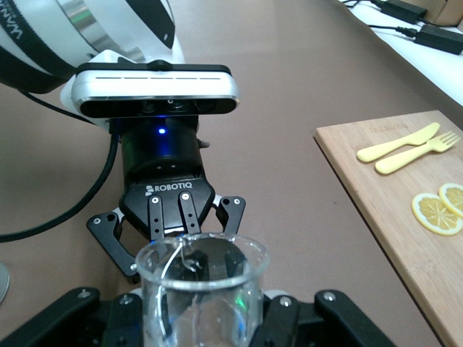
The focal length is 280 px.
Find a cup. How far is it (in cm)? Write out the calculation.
Location: (201, 293)
Endpoints: (142, 290), (260, 290)
Apparent size = 260 − 142 = 118 px
Actual size ≈ 5.1 cm
Depth = focal length × actual size / apparent size = 280 × 5.1 / 118 = 12.1 cm
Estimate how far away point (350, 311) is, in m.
0.099
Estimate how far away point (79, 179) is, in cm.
38.2
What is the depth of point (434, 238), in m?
0.327
